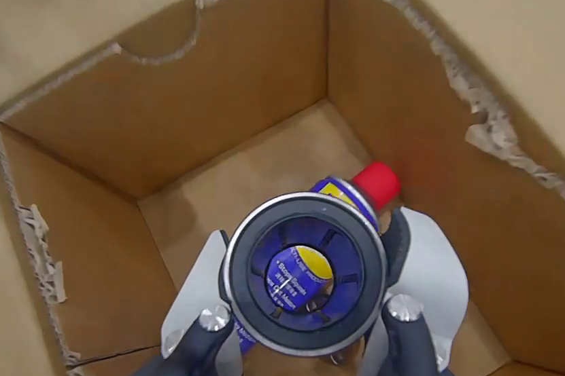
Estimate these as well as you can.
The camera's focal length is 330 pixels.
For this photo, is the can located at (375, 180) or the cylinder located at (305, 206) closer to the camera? The cylinder
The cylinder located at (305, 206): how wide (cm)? 4.7 centimeters
